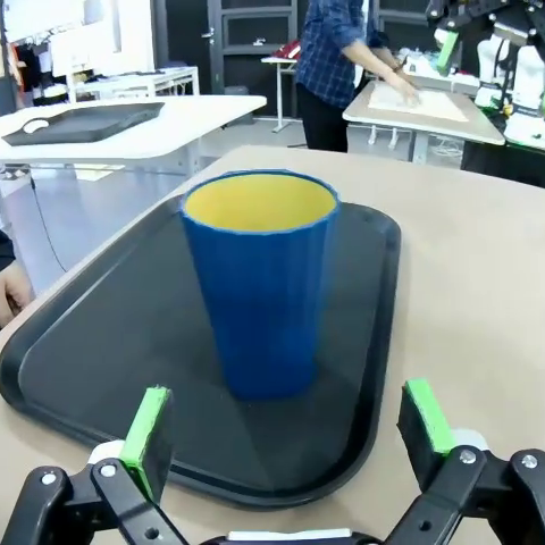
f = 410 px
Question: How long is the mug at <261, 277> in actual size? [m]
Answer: Around 0.131 m, longest side.

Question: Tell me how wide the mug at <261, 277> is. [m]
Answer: 0.063 m or so.

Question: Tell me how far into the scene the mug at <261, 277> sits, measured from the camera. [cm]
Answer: Roughly 18.2 cm.

